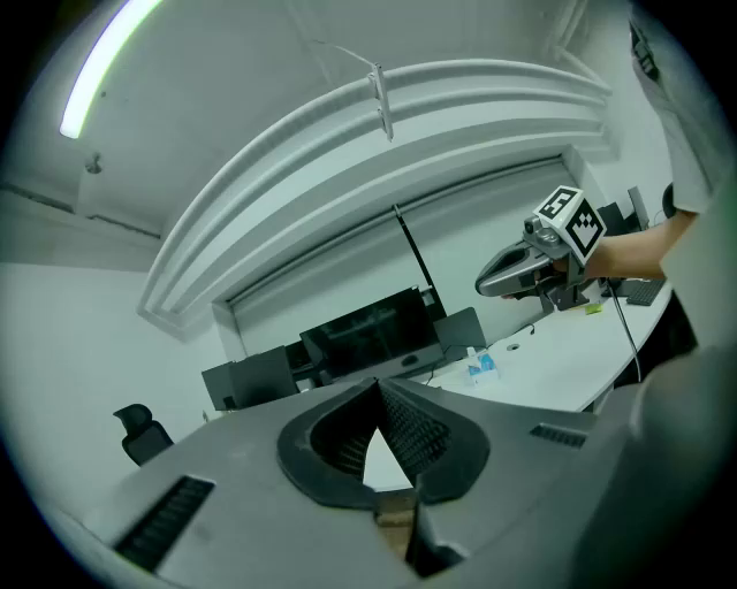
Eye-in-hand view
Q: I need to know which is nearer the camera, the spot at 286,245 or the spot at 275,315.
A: the spot at 286,245
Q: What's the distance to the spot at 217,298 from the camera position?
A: ~49.0 in
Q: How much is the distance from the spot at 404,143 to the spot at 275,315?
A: ~60.5 in
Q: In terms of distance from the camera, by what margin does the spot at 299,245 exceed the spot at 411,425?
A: ~41.8 in
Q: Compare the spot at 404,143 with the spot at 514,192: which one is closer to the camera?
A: the spot at 404,143
